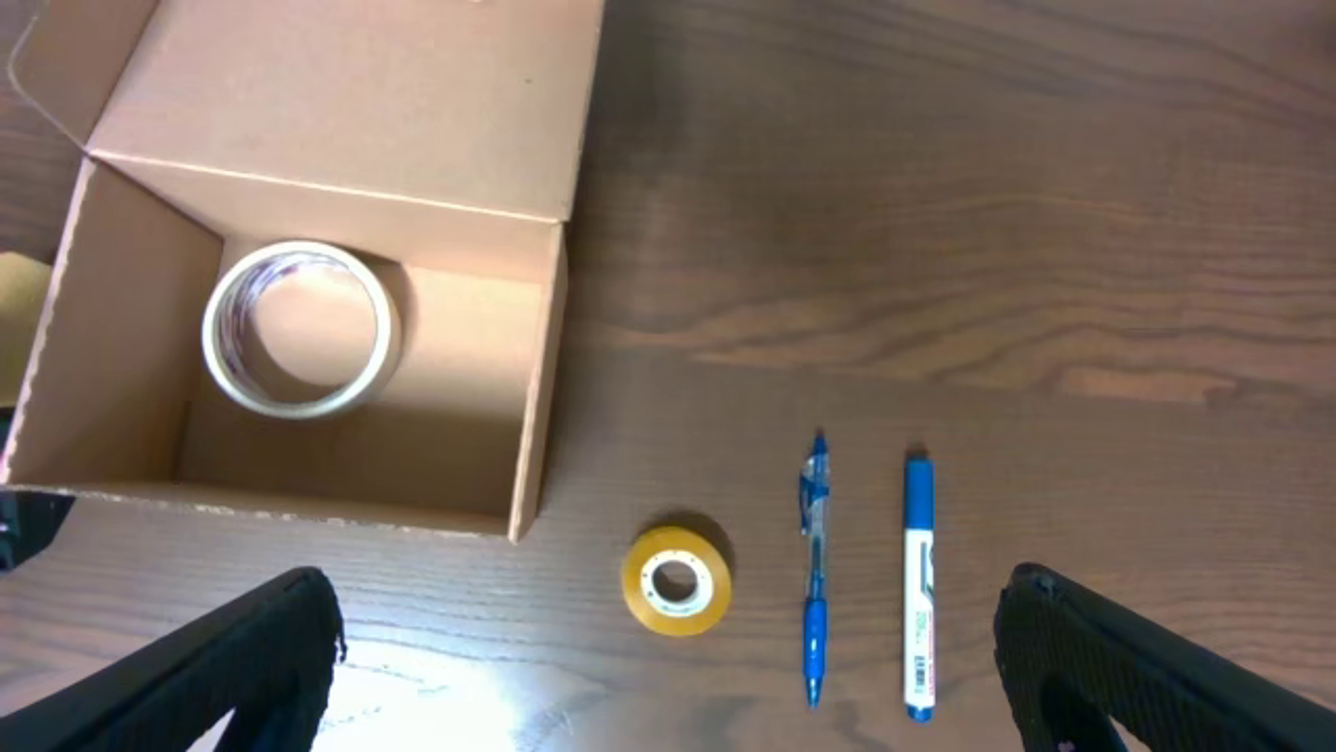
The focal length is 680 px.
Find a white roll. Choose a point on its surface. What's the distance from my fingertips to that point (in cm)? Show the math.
Where the fingertips would meet: at (660, 621), depth ≈ 9.5 cm
White roll: at (280, 260), depth ≈ 35.3 cm
Ahead = object depth - fingertip depth = 35.3 - 9.5 = 25.8 cm
Right of the fingertips ≈ -20.0 cm
Down from the fingertips ≈ -9.4 cm
Straight-line distance = sqrt(ahead^2 + right^2 + down^2) = sqrt(25.8^2 + (-20.0)^2 + (-9.4)^2) = 34.0 cm
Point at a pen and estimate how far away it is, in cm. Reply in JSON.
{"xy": [815, 483], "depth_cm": 37.5}
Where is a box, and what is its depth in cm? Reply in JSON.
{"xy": [355, 124], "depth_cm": 28.8}
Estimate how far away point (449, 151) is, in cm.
29.0
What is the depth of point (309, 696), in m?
0.089
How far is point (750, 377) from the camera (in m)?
0.386
